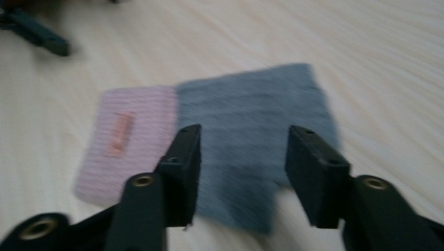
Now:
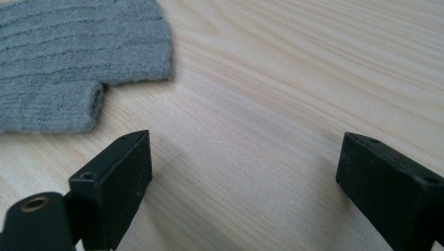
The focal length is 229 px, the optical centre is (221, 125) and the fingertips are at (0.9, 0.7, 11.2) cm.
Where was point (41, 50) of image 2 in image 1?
[231, 140]
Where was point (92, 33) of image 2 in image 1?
[271, 128]
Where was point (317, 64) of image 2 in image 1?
out of view
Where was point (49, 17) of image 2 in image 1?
[234, 102]
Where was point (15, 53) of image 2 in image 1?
[210, 139]
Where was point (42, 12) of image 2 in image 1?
[228, 95]
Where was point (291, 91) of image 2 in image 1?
out of view
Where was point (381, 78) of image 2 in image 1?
out of view
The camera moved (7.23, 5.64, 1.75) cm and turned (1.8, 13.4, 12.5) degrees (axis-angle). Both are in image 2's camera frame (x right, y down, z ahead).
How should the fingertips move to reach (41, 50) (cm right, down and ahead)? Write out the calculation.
Match in image 1: (231, 140)
Lens distortion: small
Without the rotation = (231, 140) rotated by (-1.8, -13.4, -12.5) degrees = (181, 151)
Parallax in x = 181 - 41 = 140 px
Pixels from centre = 181 - 221 = -40 px
Depth = (focal length * move right - pixels from centre * move ahead) / parallax = (229 * 7.23 - (-40) * 1.75) / 140 = (1655.67 - (-70)) / 140 = 1725.67 / 140 = 12.3 cm
Right of the camera ≈ -9.8 cm
Down from the camera ≈ -4.1 cm
Offset = (right, down, depth) - fingertips = (-9.8, -4.1, 12.3) - (0.9, 0.7, 11.2) = (-10.7, -4.8, 1.1) cm
Would closing now pinch that exact spot? no
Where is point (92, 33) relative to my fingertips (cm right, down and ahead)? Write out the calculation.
Match in image 1: (271, 128)
Lens distortion: small
Without the rotation = (271, 128) rotated by (-1.8, -13.4, -12.5) degrees = (217, 130)
Parallax in x = 217 - 92 = 125 px
Pixels from centre = 217 - 221 = -4 px
Depth = (focal length * move right - pixels from centre * move ahead) / parallax = (229 * 7.23 - (-4) * 1.75) / 125 = (1655.67 - (-7)) / 125 = 1662.67 / 125 = 13.3 cm
Right of the camera = (x - centre x) * depth / focal length = (92 - 221) * 13.3 / 229 = -7.5 cm
Down from the camera = (y - centre y) * depth / focal length = (33 - 125) * 13.3 / 229 = -5.3 cm
Offset = (right, down, depth) - fingertips = (-7.5, -5.3, 13.3) - (0.9, 0.7, 11.2) = (-8.4, -6.0, 2.1) cm
Would closing now pinch that exact spot? no
